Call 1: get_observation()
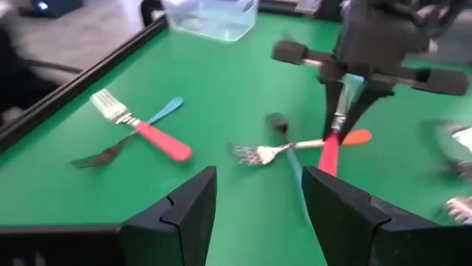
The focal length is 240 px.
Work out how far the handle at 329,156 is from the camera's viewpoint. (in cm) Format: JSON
{"estimate_cm": 25.2}

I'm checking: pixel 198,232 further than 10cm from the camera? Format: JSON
{"estimate": false}

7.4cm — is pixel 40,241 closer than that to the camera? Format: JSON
{"estimate": true}

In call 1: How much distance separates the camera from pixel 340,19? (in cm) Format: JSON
{"estimate_cm": 58.0}

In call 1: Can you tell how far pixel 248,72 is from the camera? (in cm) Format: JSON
{"estimate_cm": 43.7}

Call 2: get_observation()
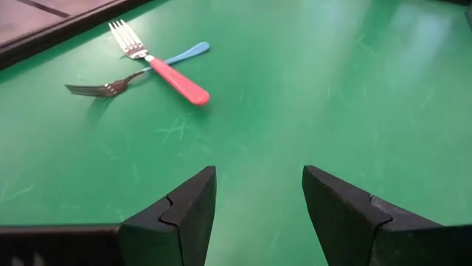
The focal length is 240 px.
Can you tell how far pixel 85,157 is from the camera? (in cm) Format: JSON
{"estimate_cm": 20.5}

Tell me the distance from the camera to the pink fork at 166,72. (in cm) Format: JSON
{"estimate_cm": 26.2}

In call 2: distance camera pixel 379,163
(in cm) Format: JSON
{"estimate_cm": 21.3}

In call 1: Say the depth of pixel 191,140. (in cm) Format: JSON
{"estimate_cm": 32.7}

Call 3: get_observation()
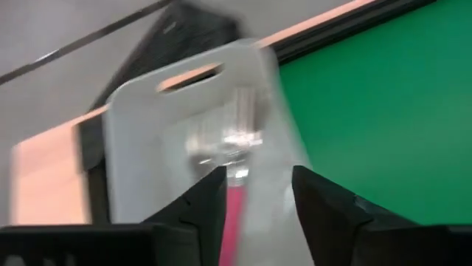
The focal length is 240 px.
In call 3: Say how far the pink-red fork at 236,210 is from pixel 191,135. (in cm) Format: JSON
{"estimate_cm": 9.1}

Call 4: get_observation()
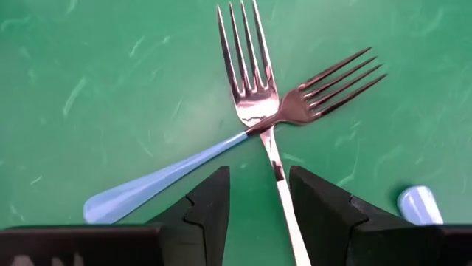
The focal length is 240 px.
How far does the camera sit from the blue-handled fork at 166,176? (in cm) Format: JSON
{"estimate_cm": 13.5}

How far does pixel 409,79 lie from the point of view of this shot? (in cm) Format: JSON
{"estimate_cm": 14.4}

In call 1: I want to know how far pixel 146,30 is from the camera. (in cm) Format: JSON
{"estimate_cm": 52.8}

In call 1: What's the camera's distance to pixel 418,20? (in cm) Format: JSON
{"estimate_cm": 21.5}

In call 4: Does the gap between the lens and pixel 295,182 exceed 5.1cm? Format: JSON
{"estimate": true}

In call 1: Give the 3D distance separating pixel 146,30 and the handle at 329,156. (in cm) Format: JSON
{"estimate_cm": 48.3}

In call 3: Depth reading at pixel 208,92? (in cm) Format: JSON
{"estimate_cm": 23.0}

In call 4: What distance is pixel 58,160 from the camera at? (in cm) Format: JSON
{"estimate_cm": 13.9}

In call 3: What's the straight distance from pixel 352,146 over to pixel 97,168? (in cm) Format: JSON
{"estimate_cm": 26.9}

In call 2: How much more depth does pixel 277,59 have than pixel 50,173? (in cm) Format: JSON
{"estimate_cm": 11.9}

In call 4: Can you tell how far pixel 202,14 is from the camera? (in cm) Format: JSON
{"estimate_cm": 14.9}

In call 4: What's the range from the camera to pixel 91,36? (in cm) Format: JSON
{"estimate_cm": 14.8}

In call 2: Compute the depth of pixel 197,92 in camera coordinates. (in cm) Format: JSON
{"estimate_cm": 23.8}

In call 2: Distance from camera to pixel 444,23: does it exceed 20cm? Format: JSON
{"estimate": true}

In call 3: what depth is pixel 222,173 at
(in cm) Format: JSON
{"estimate_cm": 9.8}

